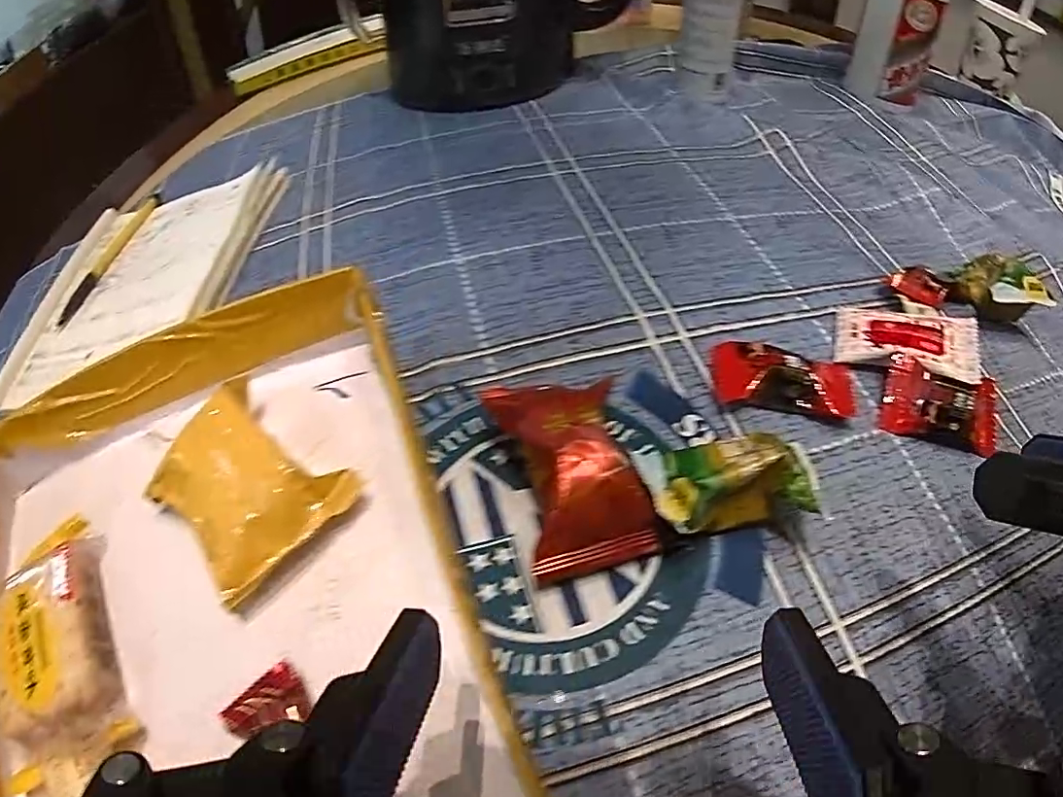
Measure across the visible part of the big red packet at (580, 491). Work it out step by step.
Actual span ≈ 6.5 cm
Edges: (550, 386), (603, 570)
Span in the image = √((603 - 550)² + (570 - 386)²) = 191 px
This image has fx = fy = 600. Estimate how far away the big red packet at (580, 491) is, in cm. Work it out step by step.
Depth = focal length · actual span / span in the image = 600 · 6.5 / 191 = 20.4 cm
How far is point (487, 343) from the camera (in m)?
0.257
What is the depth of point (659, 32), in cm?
52.0
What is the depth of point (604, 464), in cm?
19.2
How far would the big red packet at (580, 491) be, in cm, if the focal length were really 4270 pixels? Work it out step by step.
Depth = focal length · actual span / span in the image = 4270 · 6.5 / 191 = 145.3 cm
